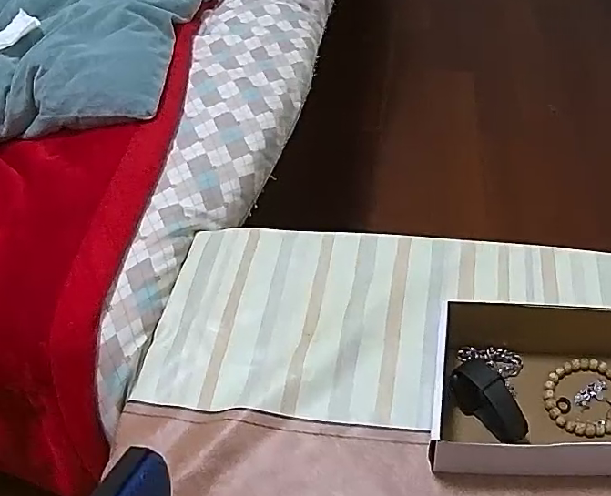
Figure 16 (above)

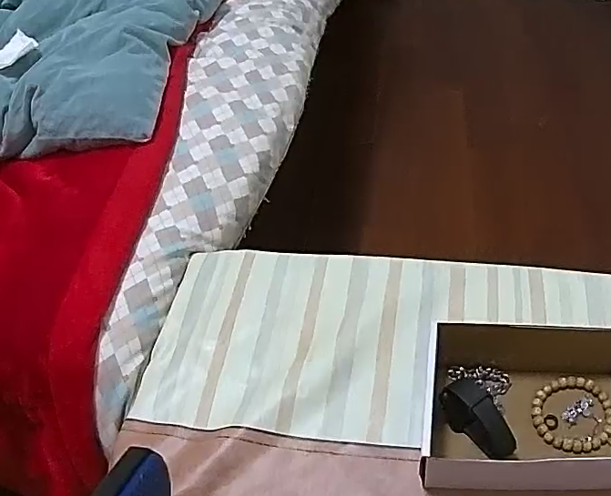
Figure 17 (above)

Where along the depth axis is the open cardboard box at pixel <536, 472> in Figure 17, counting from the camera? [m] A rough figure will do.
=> 0.36 m
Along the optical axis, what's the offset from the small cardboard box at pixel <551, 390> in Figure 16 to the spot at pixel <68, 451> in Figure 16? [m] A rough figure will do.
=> 0.13 m
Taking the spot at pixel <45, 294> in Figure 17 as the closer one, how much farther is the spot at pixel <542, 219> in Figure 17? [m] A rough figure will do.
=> 0.66 m
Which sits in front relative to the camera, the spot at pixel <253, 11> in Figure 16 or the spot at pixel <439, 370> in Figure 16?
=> the spot at pixel <439, 370> in Figure 16
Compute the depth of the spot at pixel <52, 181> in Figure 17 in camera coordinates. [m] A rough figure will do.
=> 0.70 m
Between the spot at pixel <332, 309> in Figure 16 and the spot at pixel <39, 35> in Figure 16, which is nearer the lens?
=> the spot at pixel <332, 309> in Figure 16
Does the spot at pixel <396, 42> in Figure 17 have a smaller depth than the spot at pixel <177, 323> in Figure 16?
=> no
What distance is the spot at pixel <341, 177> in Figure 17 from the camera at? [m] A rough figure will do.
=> 1.40 m
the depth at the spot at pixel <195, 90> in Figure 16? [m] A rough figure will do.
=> 0.78 m
